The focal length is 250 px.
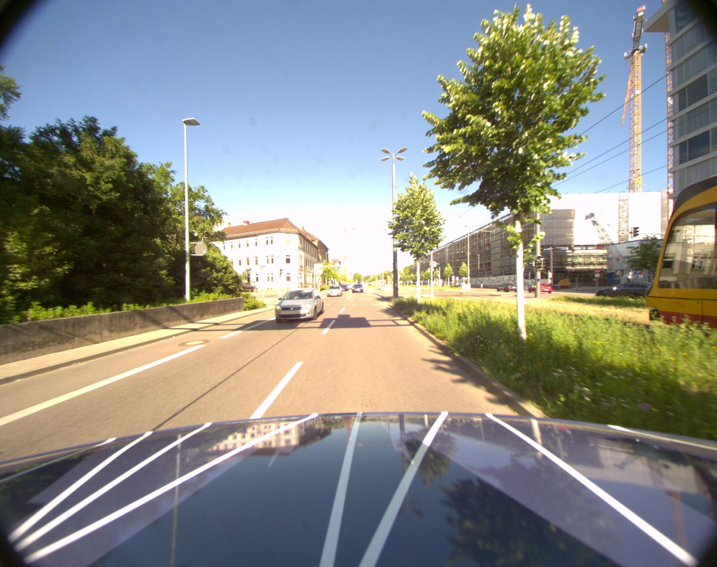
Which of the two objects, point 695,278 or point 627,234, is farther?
point 627,234

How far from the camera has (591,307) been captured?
43.4 ft

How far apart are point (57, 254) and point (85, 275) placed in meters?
1.82

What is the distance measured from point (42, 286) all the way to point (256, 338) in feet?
17.2

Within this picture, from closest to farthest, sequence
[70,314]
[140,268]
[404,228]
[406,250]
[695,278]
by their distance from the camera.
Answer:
[695,278], [70,314], [140,268], [404,228], [406,250]

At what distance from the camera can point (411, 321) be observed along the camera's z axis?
387 inches

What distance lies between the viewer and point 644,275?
576 cm

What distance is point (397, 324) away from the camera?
399 inches

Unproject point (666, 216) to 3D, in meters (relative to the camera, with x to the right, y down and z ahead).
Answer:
(6.47, -1.48, 5.30)

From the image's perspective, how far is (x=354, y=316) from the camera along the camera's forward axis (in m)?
12.8

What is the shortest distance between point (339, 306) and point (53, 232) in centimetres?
1430

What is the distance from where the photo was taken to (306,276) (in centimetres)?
5954

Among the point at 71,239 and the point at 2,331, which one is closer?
the point at 2,331

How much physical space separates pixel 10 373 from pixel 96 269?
206 inches

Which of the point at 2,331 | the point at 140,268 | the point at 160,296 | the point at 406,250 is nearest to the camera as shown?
the point at 2,331

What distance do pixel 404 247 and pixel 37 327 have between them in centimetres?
1470

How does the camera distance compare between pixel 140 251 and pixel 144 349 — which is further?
pixel 140 251

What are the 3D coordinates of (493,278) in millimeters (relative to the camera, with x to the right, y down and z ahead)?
(33832, -1829, 63559)

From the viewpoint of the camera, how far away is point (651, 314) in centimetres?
562

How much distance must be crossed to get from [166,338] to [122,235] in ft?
15.6

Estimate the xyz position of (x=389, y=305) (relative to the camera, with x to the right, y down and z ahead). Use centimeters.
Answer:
(204, 133, 1744)

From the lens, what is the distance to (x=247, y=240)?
54.0 meters

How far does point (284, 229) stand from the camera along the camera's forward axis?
165 feet
